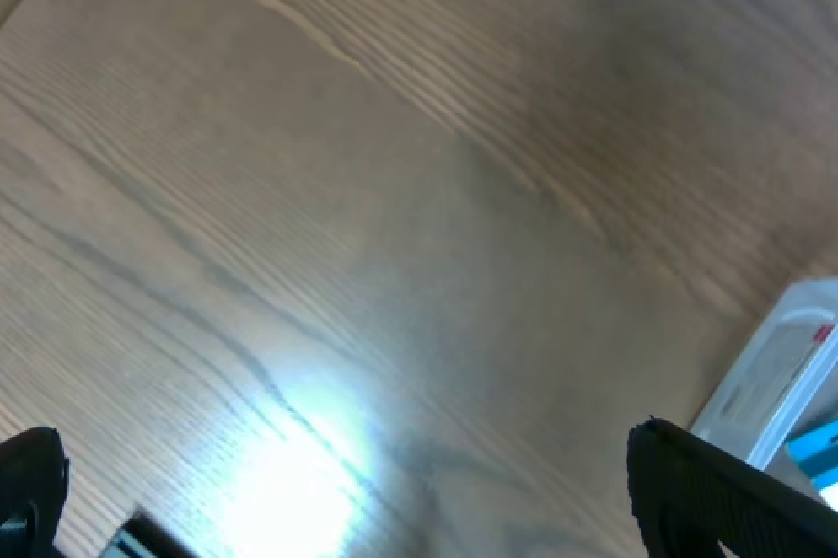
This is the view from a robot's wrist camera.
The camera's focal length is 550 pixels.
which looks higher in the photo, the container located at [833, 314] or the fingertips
The container located at [833, 314].
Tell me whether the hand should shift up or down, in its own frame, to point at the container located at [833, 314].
Down.
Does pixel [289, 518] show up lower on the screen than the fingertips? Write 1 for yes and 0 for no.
1.
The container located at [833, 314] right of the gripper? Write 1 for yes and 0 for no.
1
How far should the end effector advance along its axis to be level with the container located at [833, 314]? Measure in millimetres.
204 mm.
